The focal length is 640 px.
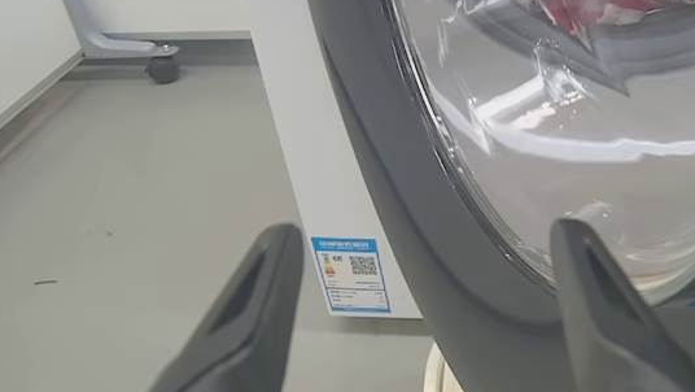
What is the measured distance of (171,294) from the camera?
0.774 meters

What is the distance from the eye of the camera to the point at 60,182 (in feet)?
3.303

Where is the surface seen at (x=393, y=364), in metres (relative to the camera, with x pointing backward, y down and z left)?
(-0.632, 0.163, -0.045)

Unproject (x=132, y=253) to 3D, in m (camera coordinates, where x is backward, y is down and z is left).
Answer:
(-0.843, 0.073, 0.268)

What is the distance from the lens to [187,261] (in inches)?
31.94

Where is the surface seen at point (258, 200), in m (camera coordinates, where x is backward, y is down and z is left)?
(-0.887, 0.008, 0.120)

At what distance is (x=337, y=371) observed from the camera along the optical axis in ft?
2.098

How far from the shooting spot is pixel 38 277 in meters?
0.842

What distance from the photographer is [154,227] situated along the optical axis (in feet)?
2.880

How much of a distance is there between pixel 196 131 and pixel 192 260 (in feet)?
1.006

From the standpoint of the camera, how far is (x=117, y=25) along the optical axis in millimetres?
1163

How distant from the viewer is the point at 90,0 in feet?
3.749

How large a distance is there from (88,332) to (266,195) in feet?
0.893

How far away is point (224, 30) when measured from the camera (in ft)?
3.643
